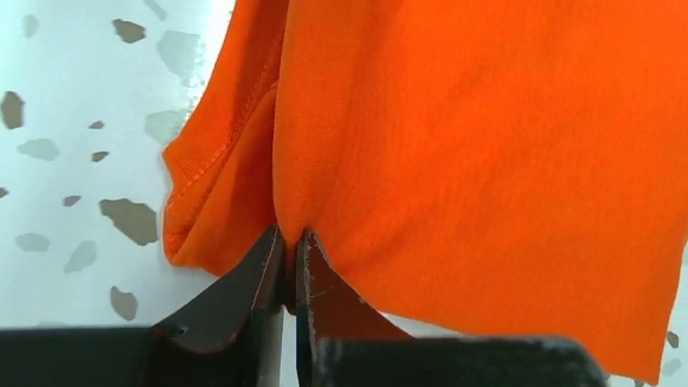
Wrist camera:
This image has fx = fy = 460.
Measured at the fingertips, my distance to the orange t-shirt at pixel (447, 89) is ninety-two millimetres.
